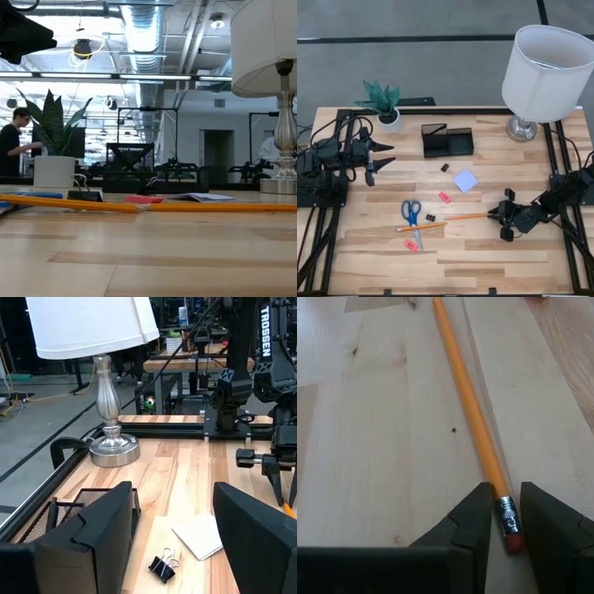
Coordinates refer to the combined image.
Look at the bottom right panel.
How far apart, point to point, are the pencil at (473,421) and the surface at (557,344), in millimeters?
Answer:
Approximately 74 mm.
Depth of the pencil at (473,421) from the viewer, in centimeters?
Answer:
Approximately 12.9 cm.
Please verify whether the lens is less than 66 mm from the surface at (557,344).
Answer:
No.
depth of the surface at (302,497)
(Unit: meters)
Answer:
Approximately 0.126 m.
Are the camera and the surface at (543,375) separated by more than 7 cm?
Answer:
Yes.
